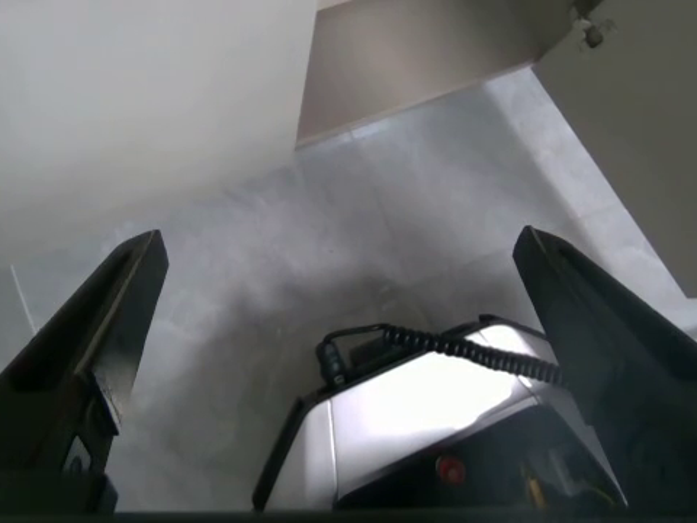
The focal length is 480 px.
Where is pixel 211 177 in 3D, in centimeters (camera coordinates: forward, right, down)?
(53.9, -16.0, -9.7)

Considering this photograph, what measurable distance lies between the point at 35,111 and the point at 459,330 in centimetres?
43.9

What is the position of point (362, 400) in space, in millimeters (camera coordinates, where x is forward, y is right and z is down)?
(488, 13, 142)

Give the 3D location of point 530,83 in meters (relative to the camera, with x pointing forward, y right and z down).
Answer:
(0.777, 0.286, -0.281)

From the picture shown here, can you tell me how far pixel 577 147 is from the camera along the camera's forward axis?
799mm

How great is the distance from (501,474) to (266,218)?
0.447 metres

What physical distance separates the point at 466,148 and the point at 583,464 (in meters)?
0.459

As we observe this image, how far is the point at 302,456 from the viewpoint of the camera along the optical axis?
0.482 meters

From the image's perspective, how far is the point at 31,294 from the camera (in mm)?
632

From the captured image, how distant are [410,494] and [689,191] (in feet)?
1.445

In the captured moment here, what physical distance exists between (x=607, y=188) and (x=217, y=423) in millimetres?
718

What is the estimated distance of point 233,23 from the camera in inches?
10.76

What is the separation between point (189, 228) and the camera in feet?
2.215

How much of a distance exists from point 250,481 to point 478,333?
407 mm

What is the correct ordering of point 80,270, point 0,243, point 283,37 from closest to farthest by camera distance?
1. point 283,37
2. point 0,243
3. point 80,270

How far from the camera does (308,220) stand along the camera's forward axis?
0.709 m

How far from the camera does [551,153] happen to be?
787mm

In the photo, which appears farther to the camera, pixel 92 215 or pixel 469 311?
pixel 469 311

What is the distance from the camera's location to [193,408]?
2.183 ft

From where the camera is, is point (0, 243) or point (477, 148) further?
point (477, 148)

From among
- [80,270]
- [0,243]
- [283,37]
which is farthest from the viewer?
[80,270]

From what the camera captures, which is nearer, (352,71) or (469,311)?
(352,71)

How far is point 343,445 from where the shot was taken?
488mm
